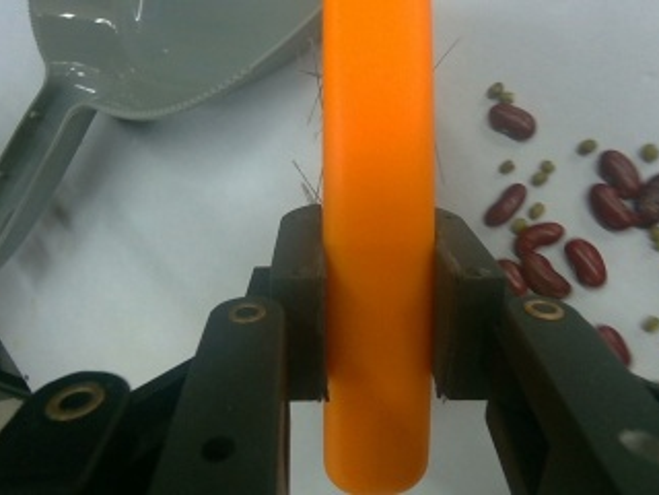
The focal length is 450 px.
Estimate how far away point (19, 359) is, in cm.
25.1
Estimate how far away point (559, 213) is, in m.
0.14
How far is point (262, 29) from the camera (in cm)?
19.3
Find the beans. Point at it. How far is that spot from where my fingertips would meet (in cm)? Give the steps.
Where the fingertips would meet: at (370, 273), depth ≈ 11.2 cm
Beans: at (610, 207), depth ≈ 13.4 cm
Ahead = object depth - fingertip depth = 13.4 - 11.2 = 2.2 cm
Right of the fingertips ≈ 7.4 cm
Down from the fingertips ≈ -1.9 cm
Straight-line distance = √(ahead² + right² + down²) = √(2.2² + 7.4² + (-1.9)²) = 8.0 cm
